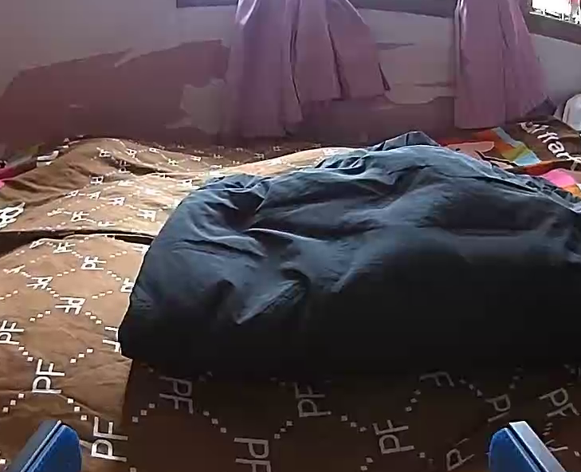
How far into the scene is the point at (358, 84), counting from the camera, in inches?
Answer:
About 56.9 in from the camera.
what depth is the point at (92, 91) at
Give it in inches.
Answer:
Maybe 54.5 in.
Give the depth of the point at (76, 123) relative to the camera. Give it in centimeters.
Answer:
Its depth is about 140.2 cm.
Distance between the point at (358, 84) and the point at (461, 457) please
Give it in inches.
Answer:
The distance is about 50.6 in.
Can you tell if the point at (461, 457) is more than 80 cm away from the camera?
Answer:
No.
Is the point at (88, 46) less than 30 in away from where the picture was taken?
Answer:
No.
